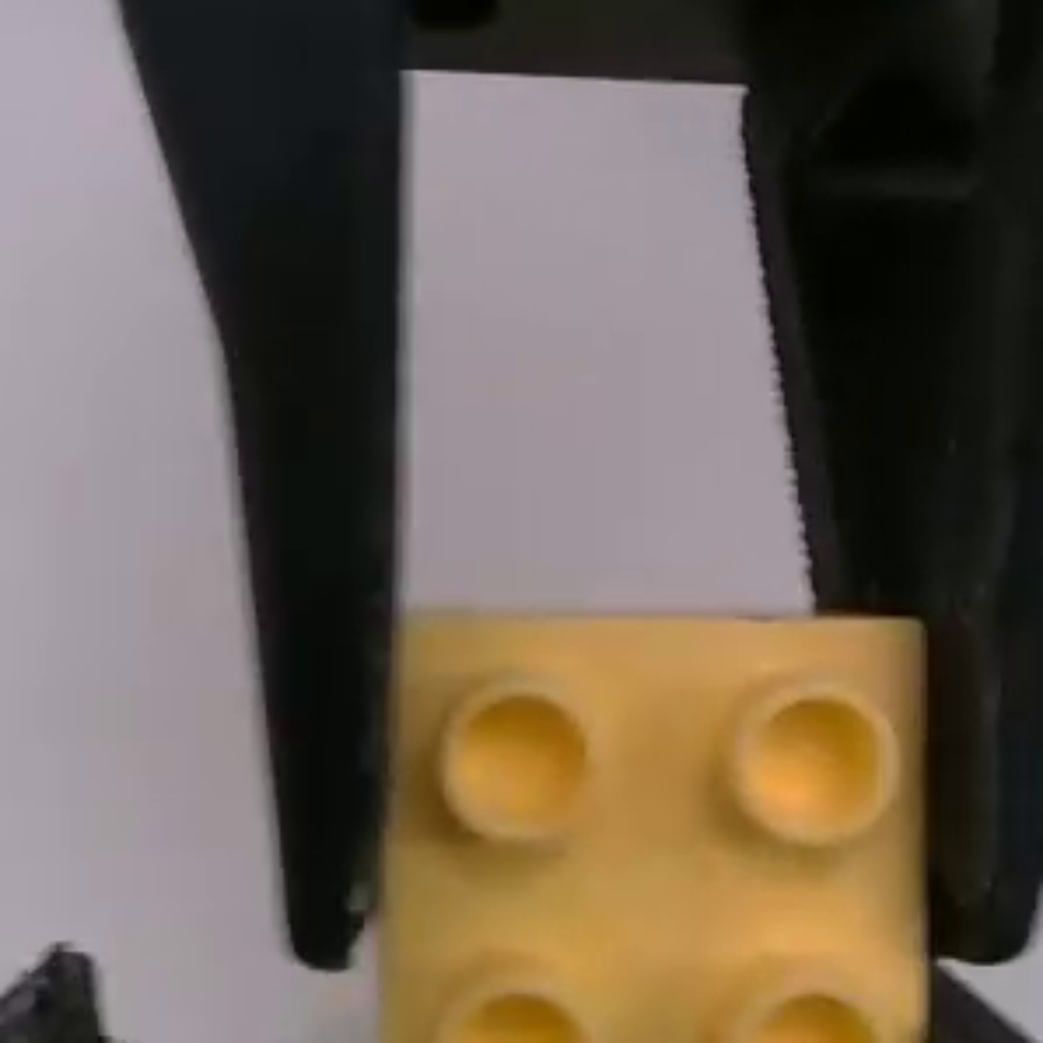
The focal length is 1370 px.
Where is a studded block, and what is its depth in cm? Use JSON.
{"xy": [649, 978], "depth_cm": 7.7}
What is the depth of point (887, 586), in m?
0.10
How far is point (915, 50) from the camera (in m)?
0.10
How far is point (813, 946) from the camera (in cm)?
7.8
